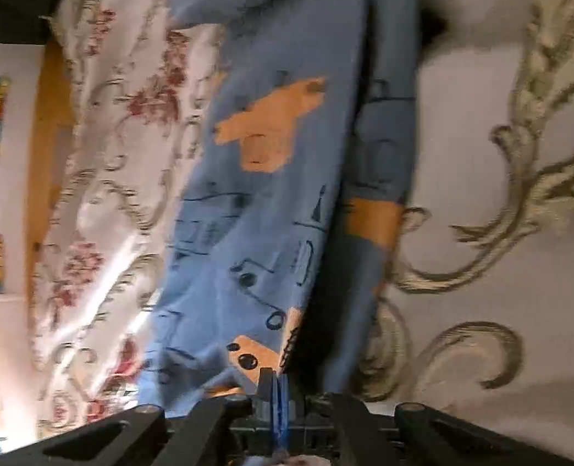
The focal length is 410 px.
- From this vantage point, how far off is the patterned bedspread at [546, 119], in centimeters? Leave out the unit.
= 8.2
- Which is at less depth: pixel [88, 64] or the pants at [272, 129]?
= pants at [272, 129]
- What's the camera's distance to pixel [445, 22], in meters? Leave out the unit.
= 0.117
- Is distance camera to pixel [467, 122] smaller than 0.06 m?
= No.
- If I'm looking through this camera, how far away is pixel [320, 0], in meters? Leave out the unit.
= 0.170
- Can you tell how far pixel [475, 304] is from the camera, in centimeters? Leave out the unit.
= 10.5
